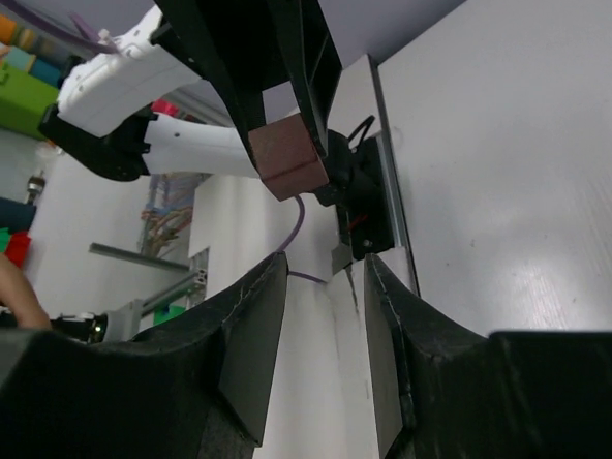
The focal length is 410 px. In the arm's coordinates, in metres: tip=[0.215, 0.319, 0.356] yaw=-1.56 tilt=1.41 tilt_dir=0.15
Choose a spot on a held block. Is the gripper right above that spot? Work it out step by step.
Held block: at (288, 158)
Where the gripper would land: (582, 356)
Offset right in the picture: about -0.031 m
Offset up in the picture: about 0.062 m
Picture right, in the arm's axes = (cos(yaw), sin(yaw)) = (cos(-1.56), sin(-1.56)) = (0.011, -1.000)
Picture up, in the arm's axes = (-sin(yaw), cos(yaw)) = (1.000, 0.011)
Move = offset right * picture right + offset up * picture up = -0.031 * (0.011, -1.000) + 0.062 * (1.000, 0.011) = (0.062, 0.032) m
New position = tip + move = (0.215, 0.319) + (0.062, 0.032) = (0.277, 0.351) m
Distance to move = sqrt(0.062^2 + 0.032^2) = 0.070 m
Lined up (within 0.02 m)? 0.070 >= 0.02, so no
